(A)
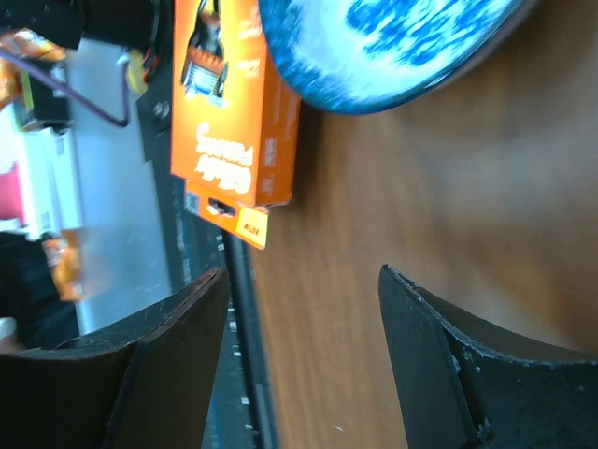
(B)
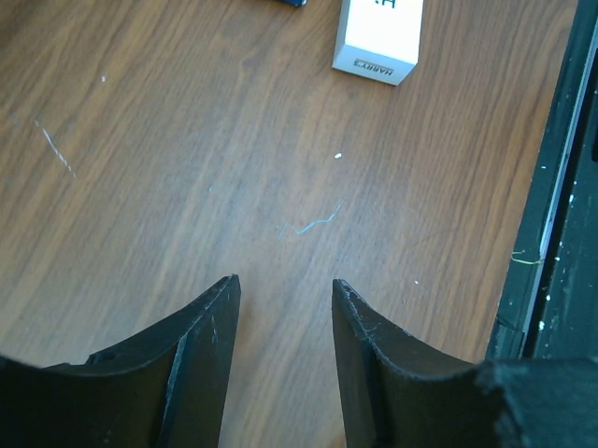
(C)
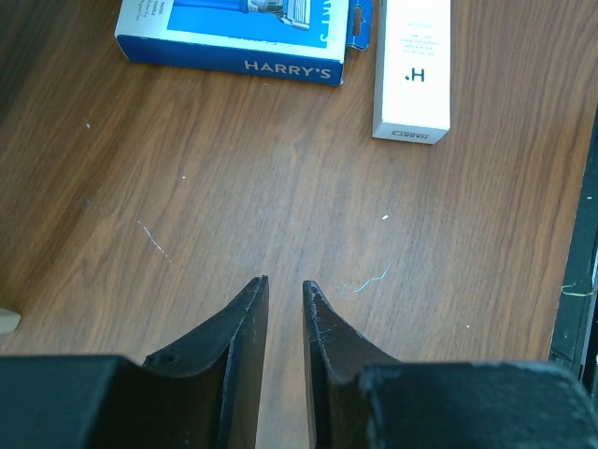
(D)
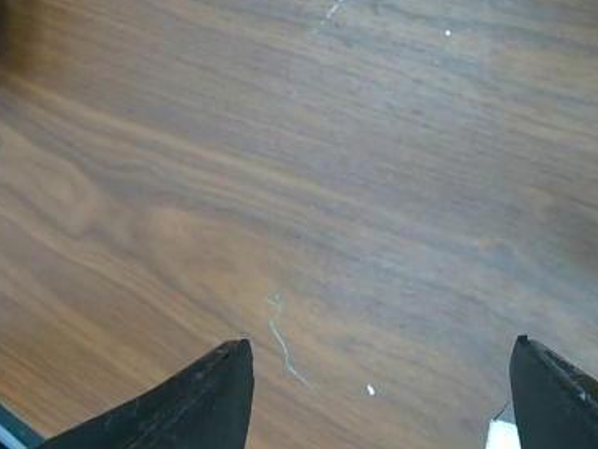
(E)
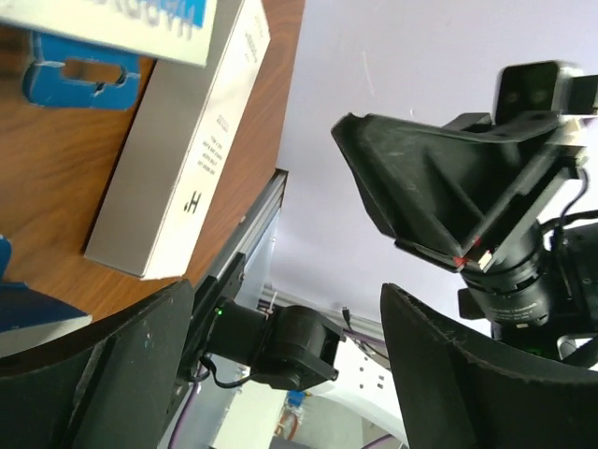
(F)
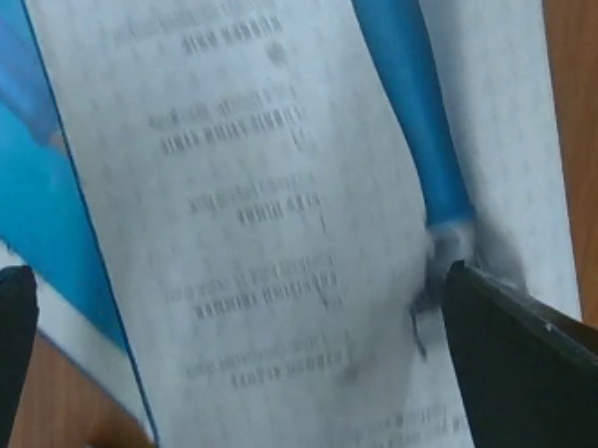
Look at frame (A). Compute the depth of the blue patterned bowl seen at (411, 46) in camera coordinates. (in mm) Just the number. 152
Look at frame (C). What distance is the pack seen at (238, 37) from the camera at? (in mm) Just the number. 299
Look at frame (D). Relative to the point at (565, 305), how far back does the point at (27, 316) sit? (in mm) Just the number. 210
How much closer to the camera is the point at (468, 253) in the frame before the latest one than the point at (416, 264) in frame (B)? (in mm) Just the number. 87
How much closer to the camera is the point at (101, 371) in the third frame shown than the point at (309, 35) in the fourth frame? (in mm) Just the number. 303
